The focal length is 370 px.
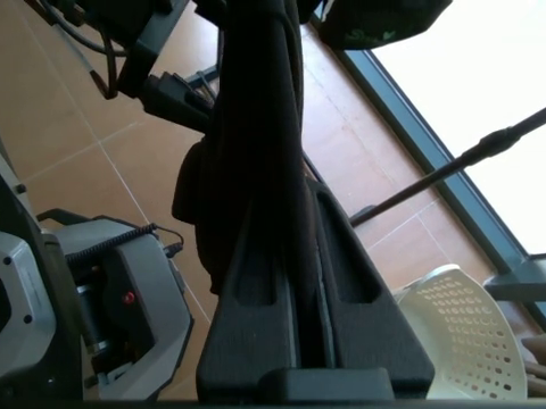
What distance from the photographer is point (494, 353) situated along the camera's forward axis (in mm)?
1057

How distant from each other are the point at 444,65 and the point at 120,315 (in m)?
1.40

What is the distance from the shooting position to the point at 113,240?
92.3cm

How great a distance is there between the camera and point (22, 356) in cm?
33.2

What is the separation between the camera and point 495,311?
1.02 m

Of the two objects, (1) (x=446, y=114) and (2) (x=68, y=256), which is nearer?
(2) (x=68, y=256)

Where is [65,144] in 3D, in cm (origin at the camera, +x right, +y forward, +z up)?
(-70.7, 123.0, 20.4)

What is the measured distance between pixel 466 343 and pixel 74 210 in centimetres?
132.3

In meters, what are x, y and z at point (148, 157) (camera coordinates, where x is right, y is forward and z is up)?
(-0.433, 1.275, 0.166)

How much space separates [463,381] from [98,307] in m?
1.09

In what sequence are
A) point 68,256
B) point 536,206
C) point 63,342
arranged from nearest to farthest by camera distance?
point 63,342 → point 68,256 → point 536,206

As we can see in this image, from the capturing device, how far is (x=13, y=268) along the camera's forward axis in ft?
1.14

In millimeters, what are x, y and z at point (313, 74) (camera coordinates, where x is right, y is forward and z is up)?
(167, 1505, 534)

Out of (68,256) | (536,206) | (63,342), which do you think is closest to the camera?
(63,342)

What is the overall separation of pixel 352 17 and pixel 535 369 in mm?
1263

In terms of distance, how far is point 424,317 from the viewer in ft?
4.06

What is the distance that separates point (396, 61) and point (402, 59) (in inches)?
1.15

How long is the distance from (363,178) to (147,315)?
913 mm

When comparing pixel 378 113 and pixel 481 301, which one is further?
pixel 378 113

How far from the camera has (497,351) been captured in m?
1.05

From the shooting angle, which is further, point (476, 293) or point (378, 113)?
point (378, 113)

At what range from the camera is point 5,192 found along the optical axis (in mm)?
376

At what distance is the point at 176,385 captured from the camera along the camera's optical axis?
111.3cm
